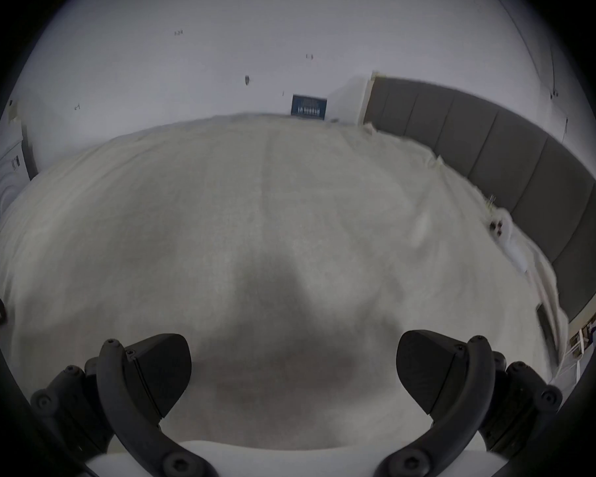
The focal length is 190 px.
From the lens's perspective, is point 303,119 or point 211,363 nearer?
point 211,363

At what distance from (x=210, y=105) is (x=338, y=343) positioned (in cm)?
95.8

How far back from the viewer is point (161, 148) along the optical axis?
0.30 meters

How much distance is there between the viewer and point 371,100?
689 millimetres

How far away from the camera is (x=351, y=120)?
86.2cm

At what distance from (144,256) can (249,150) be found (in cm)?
24.4

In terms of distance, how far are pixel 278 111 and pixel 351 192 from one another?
0.78 metres

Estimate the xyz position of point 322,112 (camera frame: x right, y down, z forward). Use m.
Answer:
(0.126, -0.639, 0.803)

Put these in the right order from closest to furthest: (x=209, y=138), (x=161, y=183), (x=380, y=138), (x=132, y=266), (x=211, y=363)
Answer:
1. (x=211, y=363)
2. (x=132, y=266)
3. (x=161, y=183)
4. (x=209, y=138)
5. (x=380, y=138)

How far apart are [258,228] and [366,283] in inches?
3.98

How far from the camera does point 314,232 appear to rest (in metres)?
0.17

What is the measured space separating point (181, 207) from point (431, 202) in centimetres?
34.3

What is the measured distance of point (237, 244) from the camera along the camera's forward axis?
146 millimetres

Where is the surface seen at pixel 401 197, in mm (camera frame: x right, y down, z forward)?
(148, -58, 238)

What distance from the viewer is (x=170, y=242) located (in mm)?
136

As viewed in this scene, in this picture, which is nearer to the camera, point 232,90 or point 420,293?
point 420,293

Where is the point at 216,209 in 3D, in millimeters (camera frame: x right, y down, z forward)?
(-80, -29, 173)

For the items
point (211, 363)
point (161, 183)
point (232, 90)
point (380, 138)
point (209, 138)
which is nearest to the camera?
point (211, 363)

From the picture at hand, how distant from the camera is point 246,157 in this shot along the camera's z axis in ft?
0.89

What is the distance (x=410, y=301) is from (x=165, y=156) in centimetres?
41.0

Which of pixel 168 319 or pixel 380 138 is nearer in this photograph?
pixel 168 319

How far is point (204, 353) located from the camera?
8.6 cm

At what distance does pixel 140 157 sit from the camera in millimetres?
261
